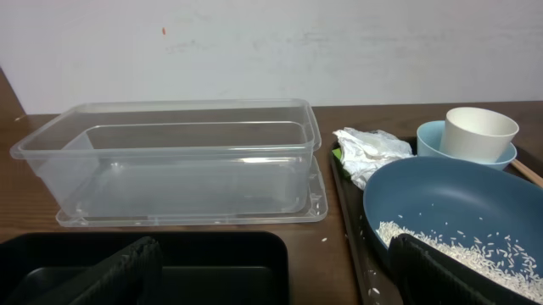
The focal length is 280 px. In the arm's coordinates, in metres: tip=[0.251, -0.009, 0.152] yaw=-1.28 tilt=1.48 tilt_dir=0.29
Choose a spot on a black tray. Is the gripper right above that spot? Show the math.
Black tray: at (225, 266)
Going straight down, the gripper lands: below the image
Gap right in the image ≈ -0.048 m
Gap up in the image ≈ 0.109 m
Image right, in the arm's axes = (cos(yaw), sin(yaw)) = (cos(-1.28), sin(-1.28)) = (0.287, -0.958)
Image up, in the arm's axes = (-sin(yaw), cos(yaw)) = (0.958, 0.287)
Move = gap right · image right + gap up · image up = -0.048 · (0.287, -0.958) + 0.109 · (0.958, 0.287) = (0.091, 0.077) m
Goal = tip + move = (0.251, -0.009) + (0.091, 0.077) = (0.342, 0.068) m
Distance to move = √(0.091² + 0.077²) = 0.119 m
Lined up (within 0.02 m)? 0.119 ≥ 0.02, so no
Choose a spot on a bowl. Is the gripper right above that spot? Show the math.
Bowl: at (430, 130)
Going straight down, the gripper lands: below the image
Gap right in the image ≈ 0.231 m
Gap up in the image ≈ 0.299 m
Image right, in the arm's axes = (cos(yaw), sin(yaw)) = (cos(-1.28), sin(-1.28)) = (0.287, -0.958)
Image up, in the arm's axes = (-sin(yaw), cos(yaw)) = (0.958, 0.287)
Move = gap right · image right + gap up · image up = 0.231 · (0.287, -0.958) + 0.299 · (0.958, 0.287) = (0.353, -0.135) m
Goal = tip + move = (0.251, -0.009) + (0.353, -0.135) = (0.604, -0.144) m
Distance to move = √(0.353² + (-0.135)²) = 0.378 m
Lined up (within 0.02 m)? 0.378 ≥ 0.02, so no
